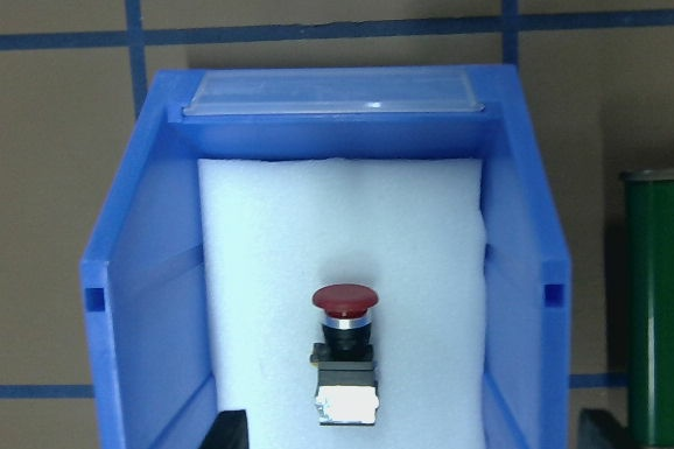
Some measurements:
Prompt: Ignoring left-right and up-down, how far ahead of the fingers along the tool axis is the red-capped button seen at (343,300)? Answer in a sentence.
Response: Along the gripper's pointing direction, the red-capped button seen at (343,300) lies ahead of the fingertips by 13.9 cm.

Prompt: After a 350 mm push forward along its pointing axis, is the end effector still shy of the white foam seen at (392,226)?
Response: no

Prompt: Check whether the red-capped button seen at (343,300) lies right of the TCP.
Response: no

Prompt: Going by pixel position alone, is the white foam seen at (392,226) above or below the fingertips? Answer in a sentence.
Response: The white foam seen at (392,226) appears above the fingertips in the camera image.

